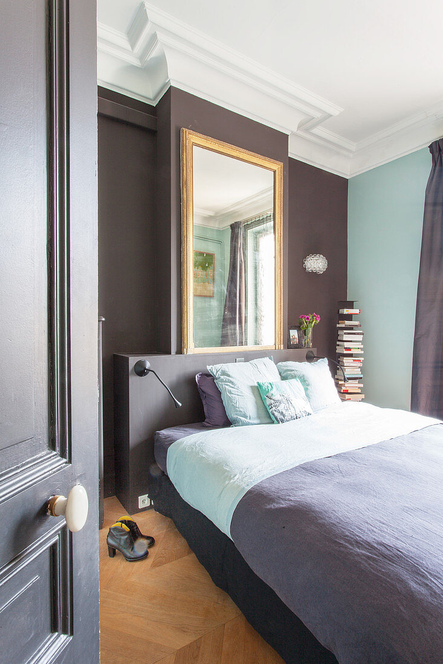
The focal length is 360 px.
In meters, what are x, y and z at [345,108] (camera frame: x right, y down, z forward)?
(1.08, -1.93, 3.12)

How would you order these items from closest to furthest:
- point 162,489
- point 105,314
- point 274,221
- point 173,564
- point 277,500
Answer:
point 277,500
point 173,564
point 162,489
point 105,314
point 274,221

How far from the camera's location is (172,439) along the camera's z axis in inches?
80.5

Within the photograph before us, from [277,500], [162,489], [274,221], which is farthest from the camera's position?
[274,221]

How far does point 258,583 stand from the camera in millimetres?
1276

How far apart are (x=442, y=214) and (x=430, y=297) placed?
703 mm

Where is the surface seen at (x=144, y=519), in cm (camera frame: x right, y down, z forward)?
(-46, 112, 215)

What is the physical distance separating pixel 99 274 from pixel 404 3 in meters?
2.49

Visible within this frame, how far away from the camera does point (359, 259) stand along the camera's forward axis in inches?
151

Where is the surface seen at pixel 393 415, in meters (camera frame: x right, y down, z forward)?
(1.11, 0.54, 2.32)

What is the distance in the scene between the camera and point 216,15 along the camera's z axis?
217 cm

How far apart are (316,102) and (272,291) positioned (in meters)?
1.60

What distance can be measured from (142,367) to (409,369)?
258cm

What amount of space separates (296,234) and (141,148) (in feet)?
5.43

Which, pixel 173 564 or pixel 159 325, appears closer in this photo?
pixel 173 564

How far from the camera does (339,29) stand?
7.48 feet

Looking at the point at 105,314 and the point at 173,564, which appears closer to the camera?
the point at 173,564

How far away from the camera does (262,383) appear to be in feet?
7.58

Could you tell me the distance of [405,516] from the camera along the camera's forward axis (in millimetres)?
1104

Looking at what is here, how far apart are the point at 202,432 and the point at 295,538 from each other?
3.42ft

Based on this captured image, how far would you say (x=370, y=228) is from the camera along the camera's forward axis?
147 inches

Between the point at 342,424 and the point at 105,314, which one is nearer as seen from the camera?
the point at 342,424

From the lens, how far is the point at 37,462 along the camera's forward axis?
21.1 inches
